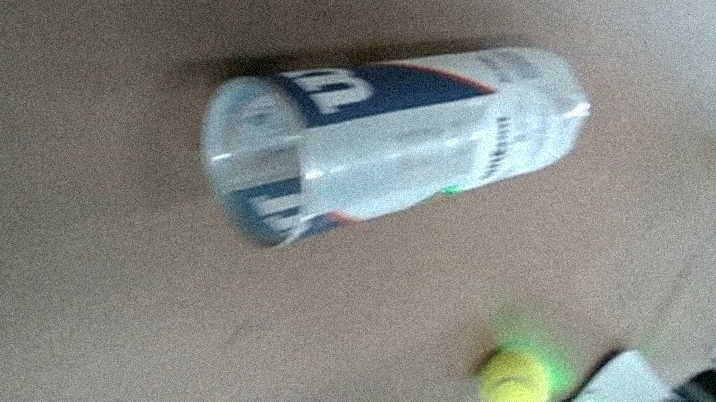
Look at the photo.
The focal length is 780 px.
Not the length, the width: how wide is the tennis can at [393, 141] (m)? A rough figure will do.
About 0.07 meters
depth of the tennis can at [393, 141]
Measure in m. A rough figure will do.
About 0.34 meters
